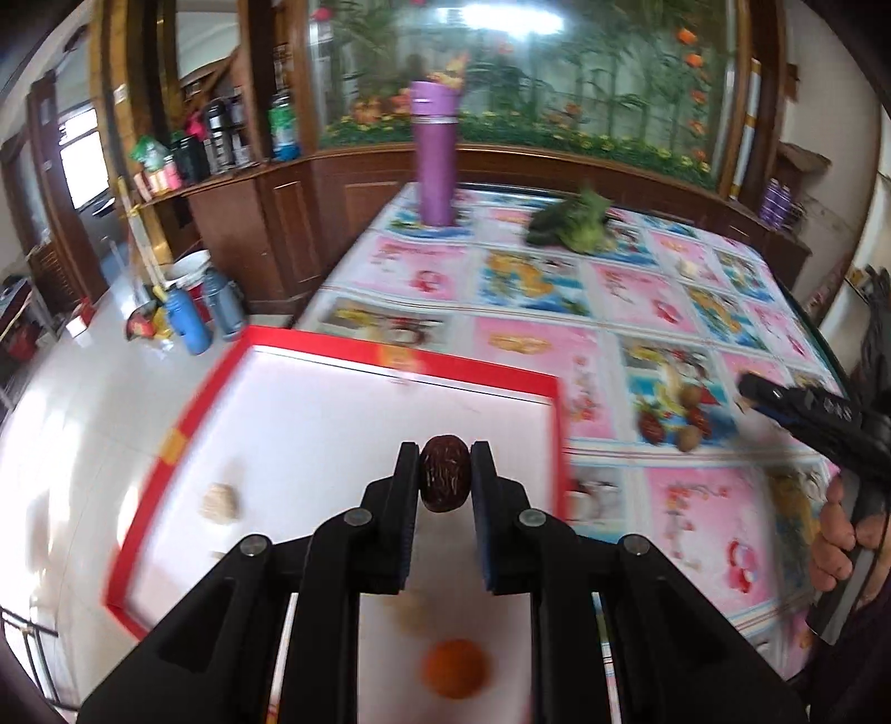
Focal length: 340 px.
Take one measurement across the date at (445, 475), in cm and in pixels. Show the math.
Real size ≈ 2.8 cm
Opposite edges: (445, 434), (445, 512)
Apparent size = 512 - 434 = 78 px
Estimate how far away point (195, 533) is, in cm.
16.3
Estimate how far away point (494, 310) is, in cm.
34.1
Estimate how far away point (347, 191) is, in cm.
124.1
